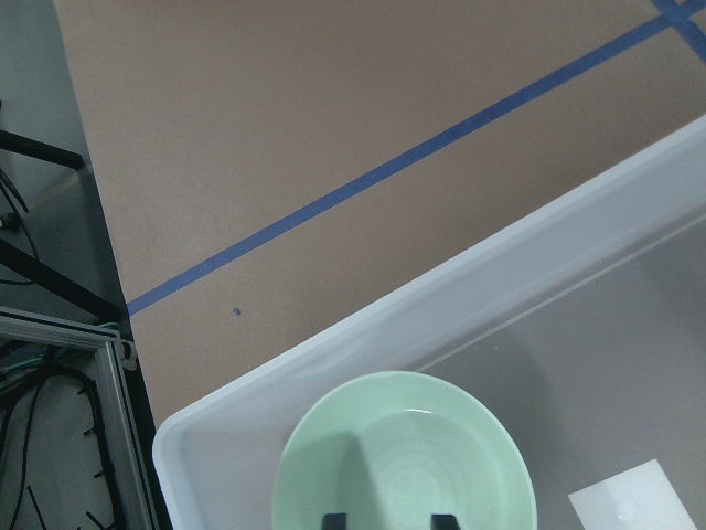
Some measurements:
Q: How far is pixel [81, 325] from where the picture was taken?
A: around 1.133 metres
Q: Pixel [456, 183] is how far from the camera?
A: around 0.312 metres
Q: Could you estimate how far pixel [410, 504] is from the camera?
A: around 0.266 metres
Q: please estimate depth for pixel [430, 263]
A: around 0.304 metres
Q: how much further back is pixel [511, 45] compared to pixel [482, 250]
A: around 0.129 metres
